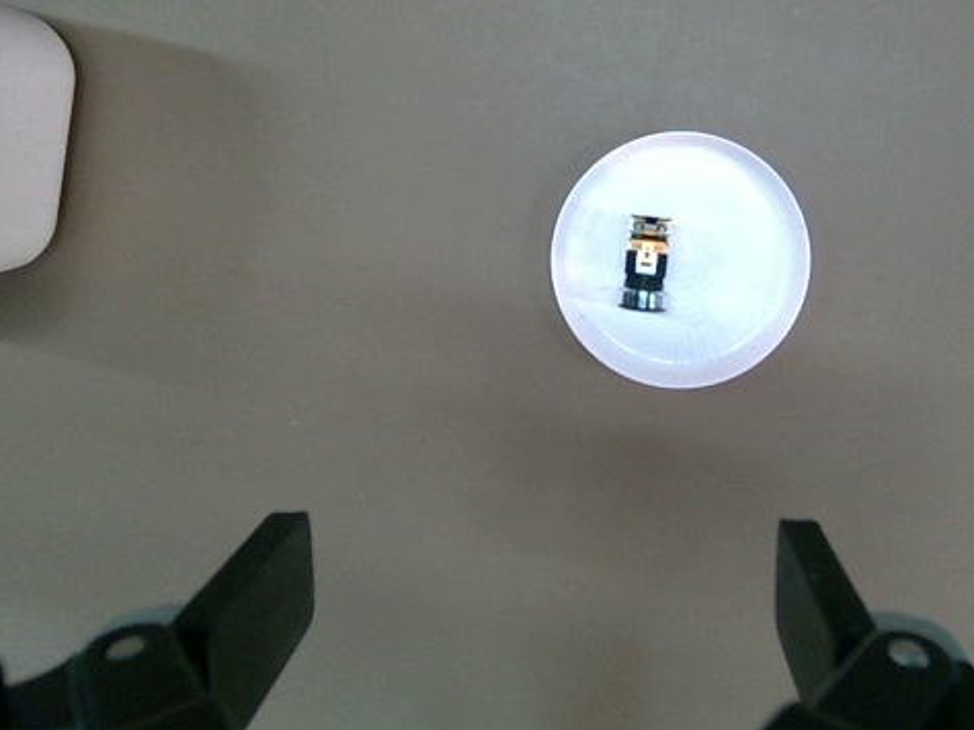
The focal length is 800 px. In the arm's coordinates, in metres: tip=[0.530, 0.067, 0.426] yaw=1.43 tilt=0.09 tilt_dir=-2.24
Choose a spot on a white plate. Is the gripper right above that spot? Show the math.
White plate: at (737, 257)
Where the gripper would land: (628, 293)
Error right in the picture: about 0.079 m
Error up in the picture: about 0.023 m
Picture right, in the arm's axes = (cos(yaw), sin(yaw)) = (cos(1.43), sin(1.43)) = (0.140, 0.990)
Picture up, in the arm's axes = (-sin(yaw), cos(yaw)) = (-0.990, 0.140)
Move = error right * picture right + error up * picture up = 0.079 * (0.140, 0.990) + 0.023 * (-0.990, 0.140) = (-0.012, 0.081) m
New position = tip + move = (0.530, 0.067) + (-0.012, 0.081) = (0.518, 0.148) m
Length of the move = sqrt((-0.012)^2 + 0.081^2) = 0.082 m
Lined up (within 0.02 m)? 0.082 >= 0.02, so no
